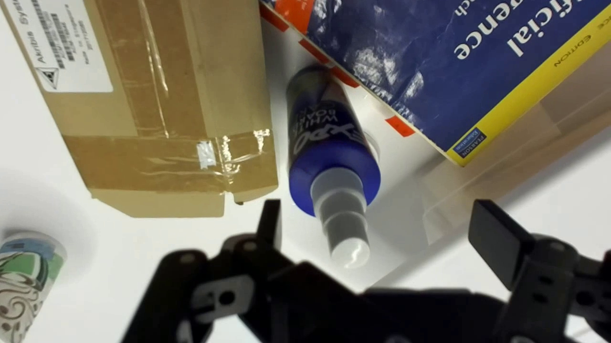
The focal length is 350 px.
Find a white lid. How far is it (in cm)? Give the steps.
Pixel: (336, 191)
Edge pixels: (321, 222), (364, 214)
Size in the image = √((364 − 321)² + (222 − 214)²) = 44 px
Actual size ≈ 2.0 cm
Depth = focal length × actual size / size in the image = 350 × 2.0 / 44 = 15.9 cm
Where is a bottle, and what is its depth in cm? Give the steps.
Pixel: (334, 169)
Edge pixels: (289, 168), (378, 165)
Size in the image = √((378 − 289)² + (168 − 165)²) = 89 px
Actual size ≈ 4.7 cm
Depth = focal length × actual size / size in the image = 350 × 4.7 / 89 = 18.5 cm
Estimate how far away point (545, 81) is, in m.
0.269
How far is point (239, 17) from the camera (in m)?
0.214
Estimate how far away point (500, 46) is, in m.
0.254
